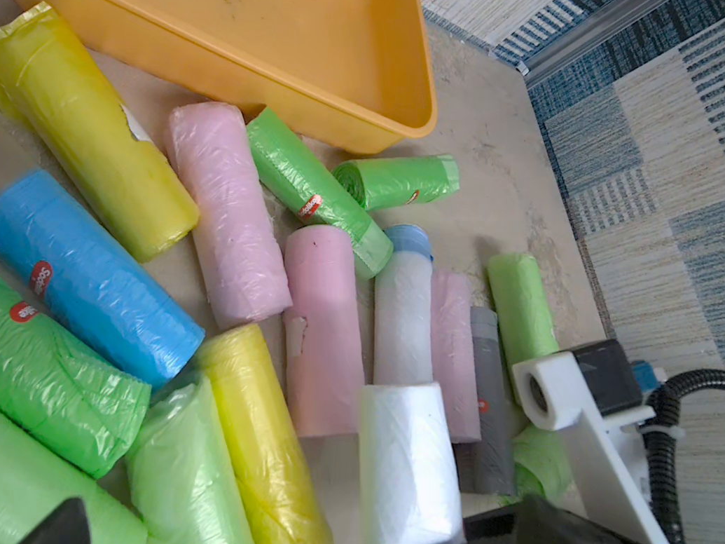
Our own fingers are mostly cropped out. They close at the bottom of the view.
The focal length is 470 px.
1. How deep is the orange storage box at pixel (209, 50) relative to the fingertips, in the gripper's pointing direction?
24.7 cm
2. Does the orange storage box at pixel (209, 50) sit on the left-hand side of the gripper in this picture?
yes
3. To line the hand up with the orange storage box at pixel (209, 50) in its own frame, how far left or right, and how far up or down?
left: 5.9 cm, up: 5.9 cm
